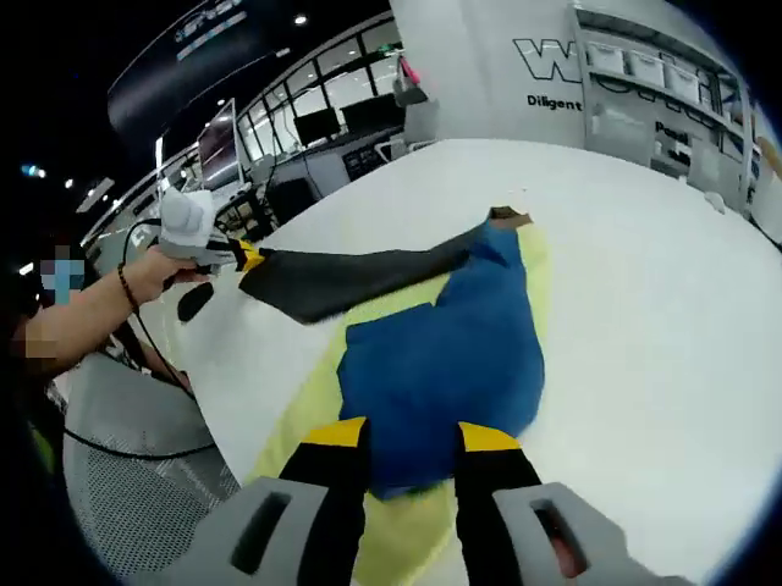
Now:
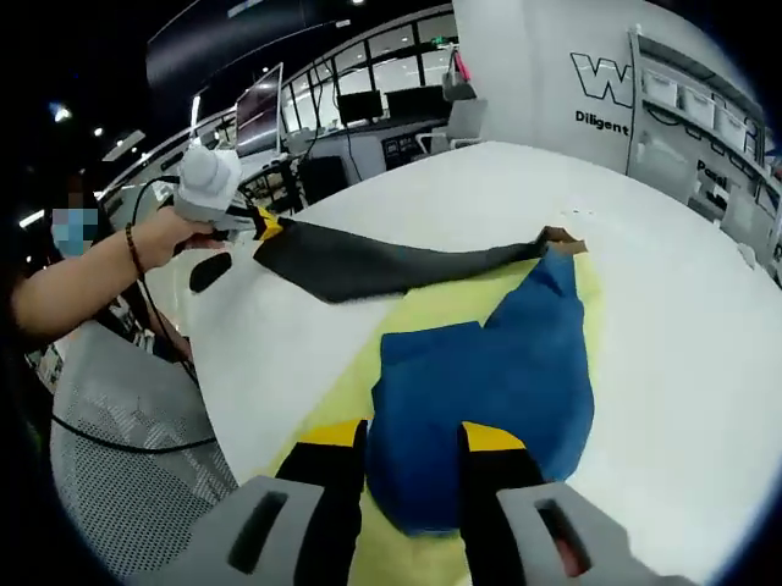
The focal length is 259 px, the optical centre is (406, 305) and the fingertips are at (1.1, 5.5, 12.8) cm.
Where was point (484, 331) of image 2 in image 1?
[435, 309]
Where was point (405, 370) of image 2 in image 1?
[363, 351]
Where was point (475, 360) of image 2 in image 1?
[426, 334]
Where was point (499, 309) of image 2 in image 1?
[447, 287]
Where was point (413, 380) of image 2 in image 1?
[370, 358]
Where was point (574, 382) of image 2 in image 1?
[521, 340]
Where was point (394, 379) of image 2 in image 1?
[354, 359]
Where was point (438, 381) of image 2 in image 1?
[392, 356]
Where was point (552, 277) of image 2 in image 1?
[497, 251]
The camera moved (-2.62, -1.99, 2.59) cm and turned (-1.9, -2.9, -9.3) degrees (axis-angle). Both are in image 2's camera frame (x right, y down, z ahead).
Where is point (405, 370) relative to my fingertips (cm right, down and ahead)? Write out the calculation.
In image 1: (363, 351)
Lens distortion: small
Corrected for the turn = (363, 351) rotated by (1.9, 2.9, 9.3) degrees = (370, 336)
Shift in x = 370 - 405 = -35 px
Pixels from centre = 370 - 406 = -36 px
Depth = (focal length * move right - pixels from centre * move ahead) / shift = (259 * (-2.62) - (-36) * 2.59) / (-35) = (-678.58 - (-93.24)) / (-35) = -585.34 / (-35) = 16.7 cm
Right of the camera = (x - centre x) * depth / focal length = (405 - 406) * 16.7 / 259 = -0.1 cm
Down from the camera = (y - centre y) * depth / focal length = (370 - 305) * 16.7 / 259 = 4.2 cm
From the fingertips = (right, down, depth) - fingertips = (-0.1, 4.2, 16.7) - (1.1, 5.5, 12.8) = (-1.2, -1.3, 3.9) cm
Is that point where the fingertips would close? no
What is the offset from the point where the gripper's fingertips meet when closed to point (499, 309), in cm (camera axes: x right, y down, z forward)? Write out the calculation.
In image 1: (447, 287)
Lens distortion: too large to triangulate
Estimated depth ~ 21.9 cm
Right of the camera ~ 8.2 cm
Down from the camera ~ 0.3 cm
From the fingertips = (right, down, depth) - fingertips = (8.2, 0.3, 21.9) - (1.1, 5.5, 12.8) = (7.1, -5.2, 9.1) cm
Is that point where the fingertips would close? no
